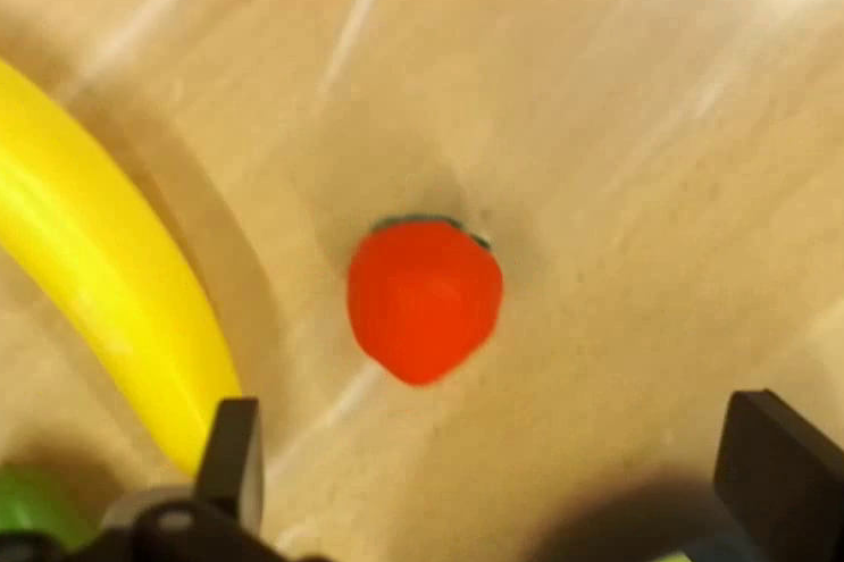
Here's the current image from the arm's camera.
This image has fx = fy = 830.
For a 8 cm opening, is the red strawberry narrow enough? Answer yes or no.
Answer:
Yes.
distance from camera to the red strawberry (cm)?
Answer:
23.3
